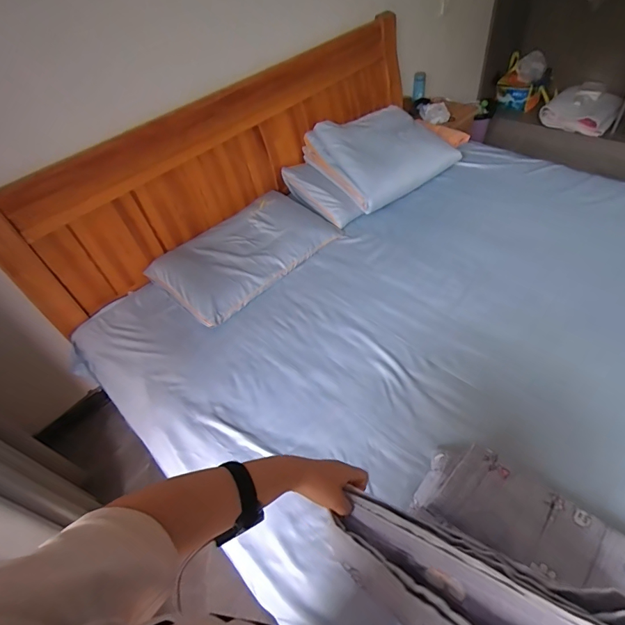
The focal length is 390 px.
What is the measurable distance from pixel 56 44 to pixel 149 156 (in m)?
0.582

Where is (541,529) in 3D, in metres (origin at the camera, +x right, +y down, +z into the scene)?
(0.452, 0.428, 0.775)

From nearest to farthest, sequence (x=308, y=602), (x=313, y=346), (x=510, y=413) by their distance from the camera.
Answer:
(x=308, y=602) → (x=510, y=413) → (x=313, y=346)

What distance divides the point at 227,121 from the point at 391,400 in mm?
1096

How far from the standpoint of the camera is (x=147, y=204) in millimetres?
1306

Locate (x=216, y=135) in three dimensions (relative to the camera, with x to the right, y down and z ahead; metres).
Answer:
(-0.335, -0.620, 1.376)

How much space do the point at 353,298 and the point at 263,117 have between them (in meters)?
0.787

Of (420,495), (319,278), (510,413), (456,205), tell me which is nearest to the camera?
(420,495)

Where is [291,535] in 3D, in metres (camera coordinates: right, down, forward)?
(-0.044, 0.483, 0.851)

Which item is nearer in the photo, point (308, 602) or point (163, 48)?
point (308, 602)

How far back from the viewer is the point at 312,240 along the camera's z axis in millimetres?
1458

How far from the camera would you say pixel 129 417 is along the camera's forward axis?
108.7cm

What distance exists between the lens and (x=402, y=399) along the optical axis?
1.055 meters

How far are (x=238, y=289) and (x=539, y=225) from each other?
1170 mm

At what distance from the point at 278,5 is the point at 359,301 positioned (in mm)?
1072

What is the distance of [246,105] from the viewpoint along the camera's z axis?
4.650ft

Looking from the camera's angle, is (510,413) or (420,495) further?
(510,413)

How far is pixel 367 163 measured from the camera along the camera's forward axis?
1.522m

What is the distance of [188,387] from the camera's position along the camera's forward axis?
3.671 feet

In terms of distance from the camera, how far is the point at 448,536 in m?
0.458

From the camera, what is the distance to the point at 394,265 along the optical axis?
4.610 ft

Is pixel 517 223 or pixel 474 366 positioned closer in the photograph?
pixel 474 366

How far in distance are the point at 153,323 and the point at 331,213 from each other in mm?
782
